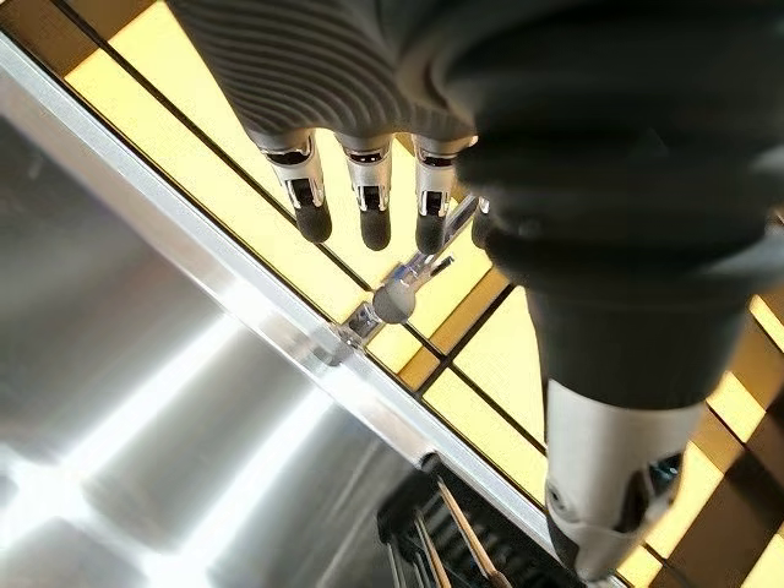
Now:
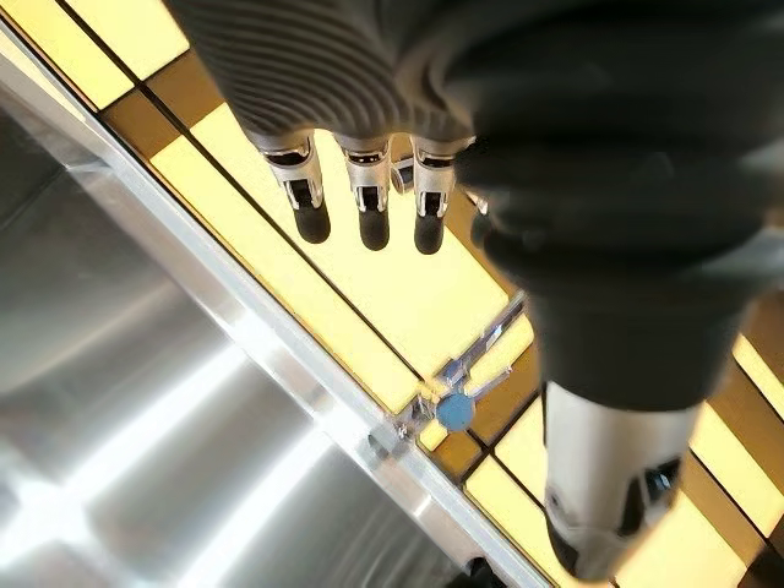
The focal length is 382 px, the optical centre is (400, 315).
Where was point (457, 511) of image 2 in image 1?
[406, 409]
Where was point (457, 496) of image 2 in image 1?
[406, 395]
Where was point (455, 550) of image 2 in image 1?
[404, 446]
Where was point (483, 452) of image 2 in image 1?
[440, 363]
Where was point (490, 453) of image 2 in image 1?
[449, 364]
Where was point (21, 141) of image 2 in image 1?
out of view
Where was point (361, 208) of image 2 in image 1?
on the gripper
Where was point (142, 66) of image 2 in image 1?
out of view
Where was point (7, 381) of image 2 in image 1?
out of view
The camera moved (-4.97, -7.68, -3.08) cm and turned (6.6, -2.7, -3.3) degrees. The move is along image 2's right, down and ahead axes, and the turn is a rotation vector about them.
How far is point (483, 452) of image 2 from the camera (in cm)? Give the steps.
Same point in image 1: (440, 363)
Lens distortion: small
With the camera's turn undone = (440, 363) rotated by (-6.6, 2.7, 3.3) degrees = (455, 412)
Disparity in y = 412 - 452 = -40 px
Pixels from centre = 412 - 315 = 97 px
Depth = (focal length * move down - pixels from centre * move ahead) / disparity = (382 * (-7.68) - 97 * (-3.08)) / (-40) = (-2933.76 - (-298.76)) / (-40) = -2635 / (-40) = 65.9 cm
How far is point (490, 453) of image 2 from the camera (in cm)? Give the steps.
Same point in image 1: (449, 364)
Lens distortion: small
With the camera's turn undone = (449, 364) rotated by (-6.6, 2.7, 3.3) degrees = (464, 413)
Disparity in y = 413 - 453 = -40 px
Pixels from centre = 413 - 315 = 98 px
Depth = (focal length * move down - pixels from centre * move ahead) / disparity = (382 * (-7.68) - 98 * (-3.08)) / (-40) = (-2933.76 - (-301.84)) / (-40) = -2631.92 / (-40) = 65.8 cm
